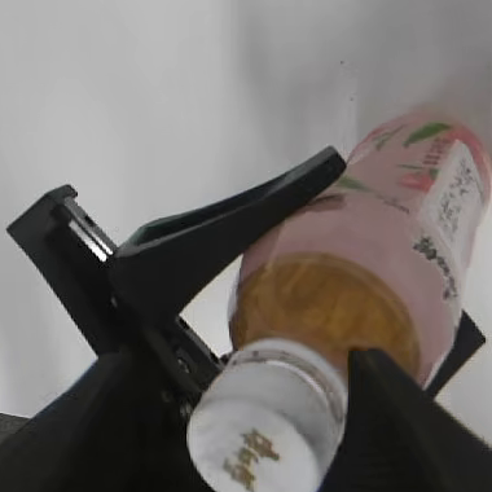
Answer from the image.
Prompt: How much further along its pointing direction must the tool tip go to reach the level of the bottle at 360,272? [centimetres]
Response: 4.6 centimetres

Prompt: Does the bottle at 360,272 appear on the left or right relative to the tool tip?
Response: Right

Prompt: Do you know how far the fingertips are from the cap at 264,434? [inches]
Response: 0.6 inches

